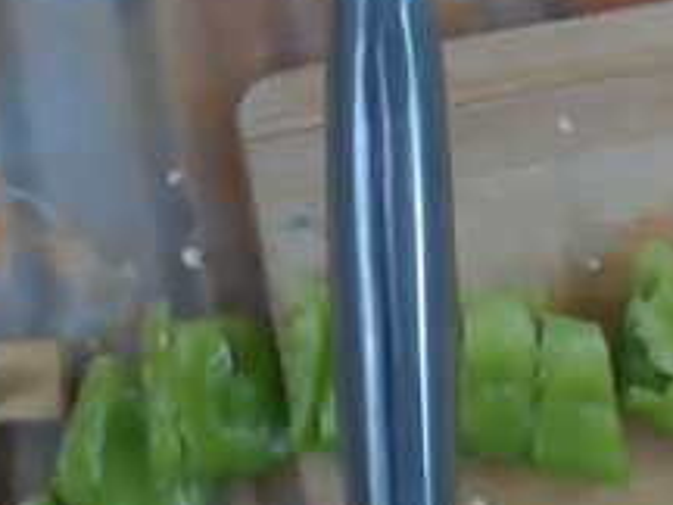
More than 25 centimetres between the camera and pixel (x=51, y=394)? Yes or no?

Yes.

how far is the green chili pepper at pixel (x=658, y=381) from pixel (x=621, y=110) in real life
(Unit: centimeters)

~7.6 centimetres

What's the camera's distance to the green chili pepper at pixel (x=658, y=381) (centimeters)?

About 37.3 centimetres from the camera.

What's the distance from my viewpoint to pixel (x=627, y=14) (centimeters)?

38.9 centimetres, roughly.

What's the camera depth reading for pixel (x=652, y=462) (centimeters)?

Pixel (x=652, y=462) sits about 38.9 centimetres away.

